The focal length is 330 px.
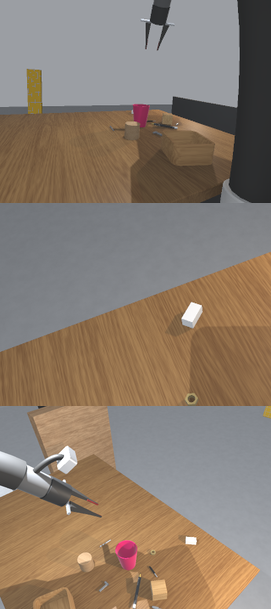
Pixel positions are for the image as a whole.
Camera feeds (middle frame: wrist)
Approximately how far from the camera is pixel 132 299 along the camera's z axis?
1640 millimetres

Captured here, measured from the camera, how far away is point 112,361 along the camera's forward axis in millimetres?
625

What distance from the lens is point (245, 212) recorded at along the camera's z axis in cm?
188.0

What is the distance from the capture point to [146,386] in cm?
57.8

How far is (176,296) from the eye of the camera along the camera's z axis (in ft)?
2.261

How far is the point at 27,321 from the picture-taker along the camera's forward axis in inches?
66.70
